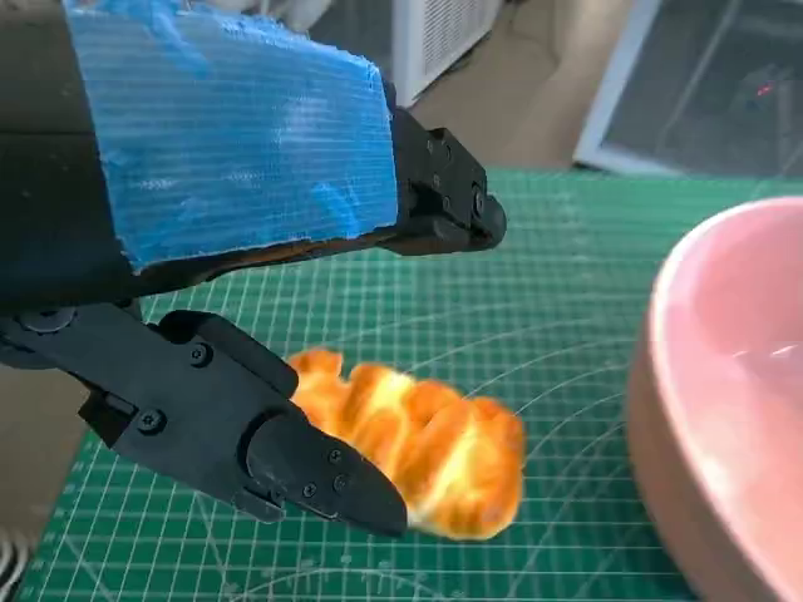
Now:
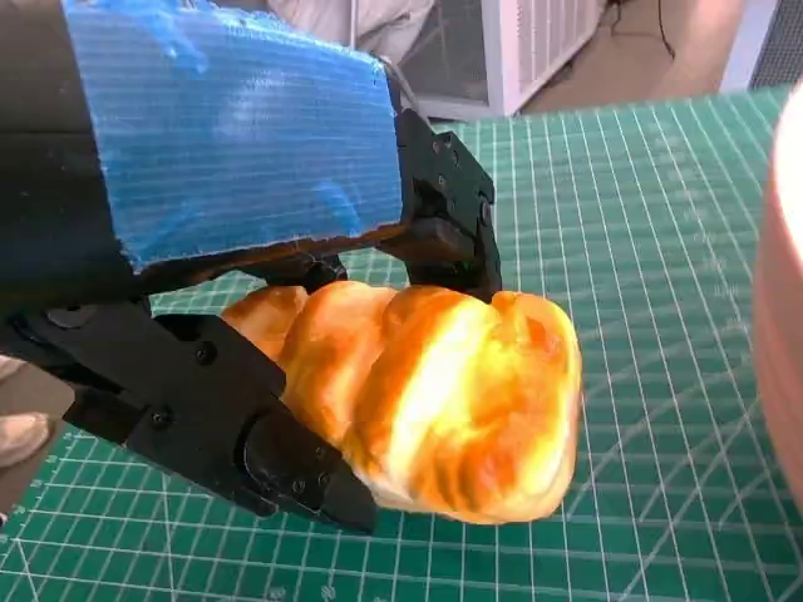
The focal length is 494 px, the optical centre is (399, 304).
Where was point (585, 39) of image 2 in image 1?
[485, 31]
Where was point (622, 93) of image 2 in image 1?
[513, 92]
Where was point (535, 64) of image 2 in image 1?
[438, 49]
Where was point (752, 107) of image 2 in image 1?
[628, 188]
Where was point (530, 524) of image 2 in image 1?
hidden
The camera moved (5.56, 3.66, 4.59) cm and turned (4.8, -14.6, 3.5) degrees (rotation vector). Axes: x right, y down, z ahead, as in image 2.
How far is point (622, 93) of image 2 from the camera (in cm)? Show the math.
Match in image 1: (513, 92)
Lens distortion: small
Corrected for the turn = (513, 92) rotated by (-4.8, 14.6, -3.5) degrees = (637, 112)
Parallax in y = 112 - 93 = 19 px
Pixels from centre = 112 - 304 = -192 px
Depth = (focal length × move down - pixels from centre × move ahead) / parallax = (494 × 3.66 - (-192) × 4.59) / 19 = (1808.04 - (-881.28)) / 19 = 2689.32 / 19 = 141.5 cm
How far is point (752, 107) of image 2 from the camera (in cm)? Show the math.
Match in image 1: (628, 188)
Lens distortion: small
Corrected for the turn = (628, 188) rotated by (-4.8, 14.6, -3.5) degrees = (791, 195)
Parallax in y = 195 - 107 = 88 px
Pixels from centre = 195 - 304 = -109 px
Depth = (focal length × move down - pixels from centre × move ahead) / parallax = (494 × 3.66 - (-109) × 4.59) / 88 = (1808.04 - (-500.31)) / 88 = 2308.35 / 88 = 26.2 cm
